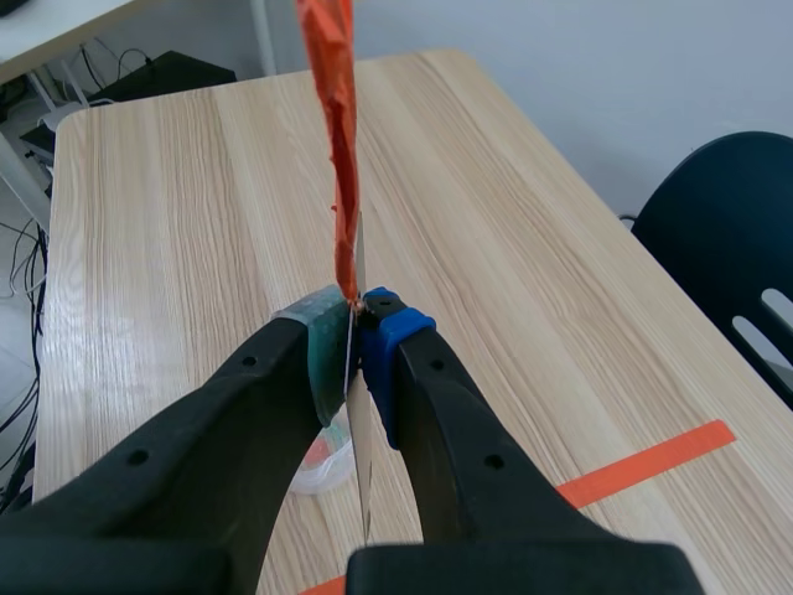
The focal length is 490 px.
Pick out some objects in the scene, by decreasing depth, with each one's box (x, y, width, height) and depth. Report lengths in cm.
1. dark blue plastic chair: [632, 133, 161, 275], 54.6 cm
2. clear plastic cup: [290, 405, 64, 90], 37.9 cm
3. orange tape strip: [302, 420, 434, 175], 37.8 cm

